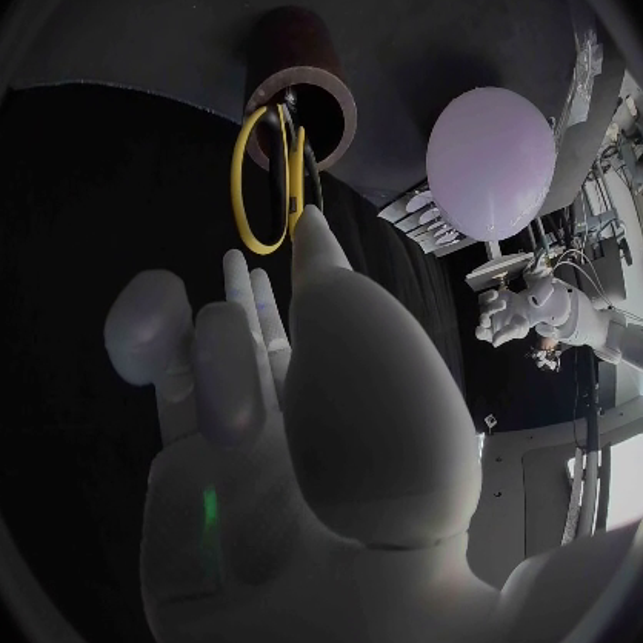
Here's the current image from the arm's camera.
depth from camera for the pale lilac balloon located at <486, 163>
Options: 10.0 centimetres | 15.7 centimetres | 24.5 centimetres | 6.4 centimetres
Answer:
15.7 centimetres
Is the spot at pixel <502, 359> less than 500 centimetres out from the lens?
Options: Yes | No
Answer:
Yes
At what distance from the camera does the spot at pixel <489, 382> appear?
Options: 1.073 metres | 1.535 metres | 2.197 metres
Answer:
2.197 metres
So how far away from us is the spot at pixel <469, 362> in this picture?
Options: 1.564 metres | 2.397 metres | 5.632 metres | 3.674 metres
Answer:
2.397 metres
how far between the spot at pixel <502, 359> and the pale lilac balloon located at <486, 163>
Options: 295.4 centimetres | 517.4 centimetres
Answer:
295.4 centimetres
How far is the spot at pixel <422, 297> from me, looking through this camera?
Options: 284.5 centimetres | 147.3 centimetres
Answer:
147.3 centimetres
